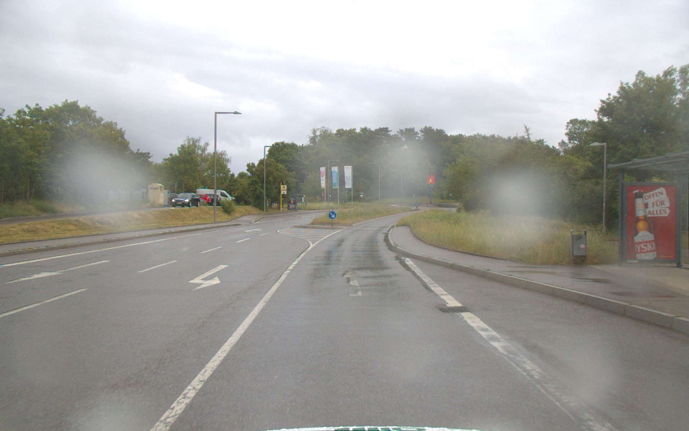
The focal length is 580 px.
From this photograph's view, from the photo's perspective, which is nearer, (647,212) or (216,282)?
(216,282)

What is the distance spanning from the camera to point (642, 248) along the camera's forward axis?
1415 cm

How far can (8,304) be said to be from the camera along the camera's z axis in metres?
8.97

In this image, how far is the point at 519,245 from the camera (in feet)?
54.6

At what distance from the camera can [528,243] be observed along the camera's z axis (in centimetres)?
1660

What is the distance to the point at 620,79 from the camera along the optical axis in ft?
105

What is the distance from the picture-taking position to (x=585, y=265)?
14.1m

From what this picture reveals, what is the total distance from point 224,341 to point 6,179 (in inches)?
1435

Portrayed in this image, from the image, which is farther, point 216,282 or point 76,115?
point 76,115

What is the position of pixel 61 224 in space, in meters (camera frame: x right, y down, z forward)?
(-12.98, 0.55, 26.02)

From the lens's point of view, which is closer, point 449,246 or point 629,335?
point 629,335

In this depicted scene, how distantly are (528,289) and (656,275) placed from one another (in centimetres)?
295

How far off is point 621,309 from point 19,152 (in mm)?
33833

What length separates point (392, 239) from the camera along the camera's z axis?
28.0 metres

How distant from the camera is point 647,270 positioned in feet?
42.2

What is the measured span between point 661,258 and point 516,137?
38261 mm

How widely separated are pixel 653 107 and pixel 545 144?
19.1m

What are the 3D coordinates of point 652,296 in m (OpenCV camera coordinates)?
(4.77, 1.27, 9.15)

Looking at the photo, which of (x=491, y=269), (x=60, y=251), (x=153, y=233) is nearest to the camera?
(x=491, y=269)

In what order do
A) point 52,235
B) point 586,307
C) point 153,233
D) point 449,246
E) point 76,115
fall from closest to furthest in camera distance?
point 586,307 < point 449,246 < point 52,235 < point 153,233 < point 76,115

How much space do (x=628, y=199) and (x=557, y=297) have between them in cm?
529

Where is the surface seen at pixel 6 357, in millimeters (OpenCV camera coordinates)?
(-3496, 1412, 5890)

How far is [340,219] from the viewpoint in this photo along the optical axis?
50.7 metres
